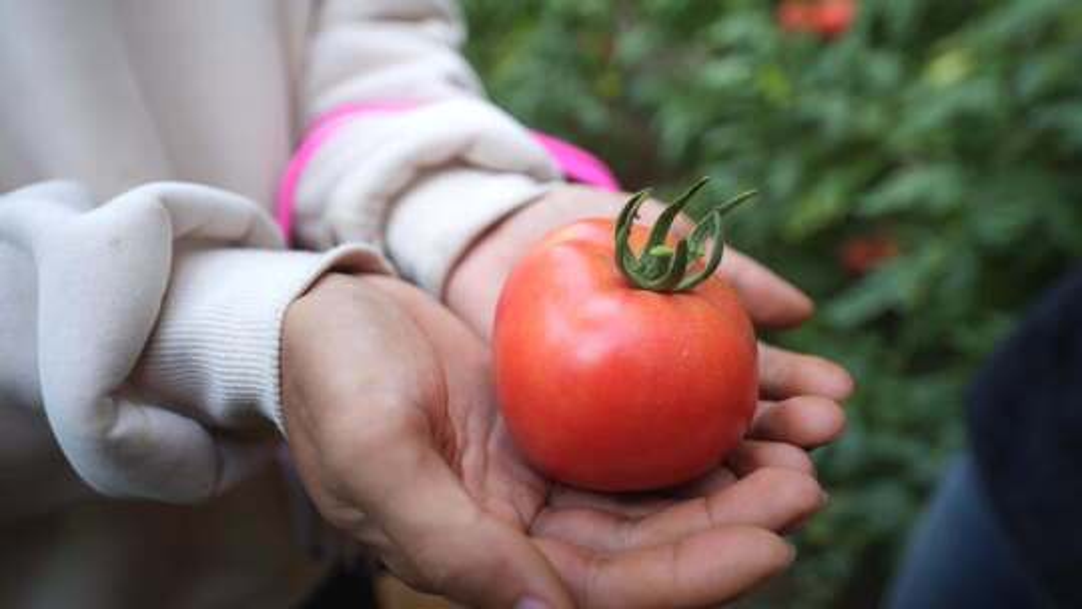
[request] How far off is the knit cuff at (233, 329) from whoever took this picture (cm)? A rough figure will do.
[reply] 39 cm
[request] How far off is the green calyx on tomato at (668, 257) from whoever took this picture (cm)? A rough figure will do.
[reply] 40 cm
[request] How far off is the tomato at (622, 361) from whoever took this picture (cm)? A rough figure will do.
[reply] 39 cm
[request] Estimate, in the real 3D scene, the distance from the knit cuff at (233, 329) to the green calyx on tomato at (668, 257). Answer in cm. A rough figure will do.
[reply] 13 cm
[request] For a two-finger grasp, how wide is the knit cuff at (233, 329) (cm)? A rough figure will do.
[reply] 7 cm
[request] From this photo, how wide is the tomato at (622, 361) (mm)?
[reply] 80 mm
